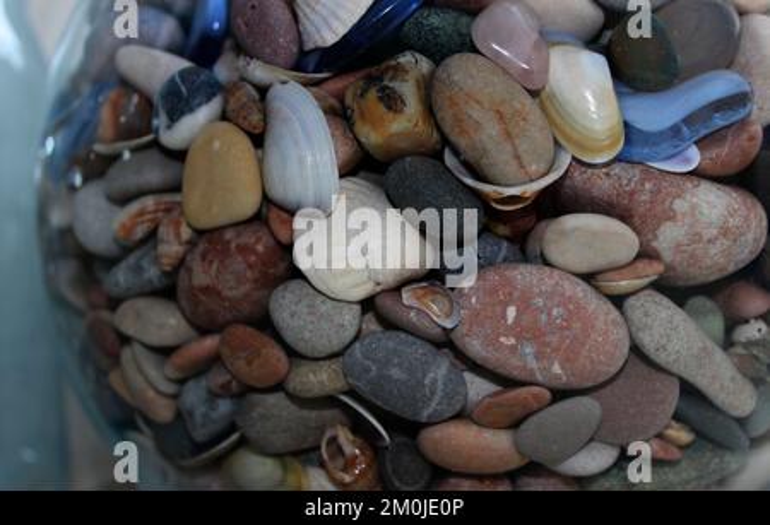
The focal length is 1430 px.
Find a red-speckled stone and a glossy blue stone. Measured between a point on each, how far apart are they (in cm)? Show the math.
Red-speckled stone: pixel (673, 218), depth ~ 33.3 cm
Glossy blue stone: pixel (681, 115), depth ~ 33.2 cm
Gap across the image ~ 2.4 cm
Depth gap = 33.3 - 33.2 = 0.1 cm
Total distance = sqrt(gap across the image**2 + depth gap**2) = sqrt(2.4**2 + 0.1**2) = 2.4 cm
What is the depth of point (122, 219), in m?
0.369
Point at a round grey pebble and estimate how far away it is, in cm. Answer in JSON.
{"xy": [406, 377], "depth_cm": 34.0}
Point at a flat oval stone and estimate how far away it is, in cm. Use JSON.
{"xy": [541, 327], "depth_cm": 33.6}
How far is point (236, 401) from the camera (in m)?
0.365
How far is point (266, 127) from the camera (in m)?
0.343
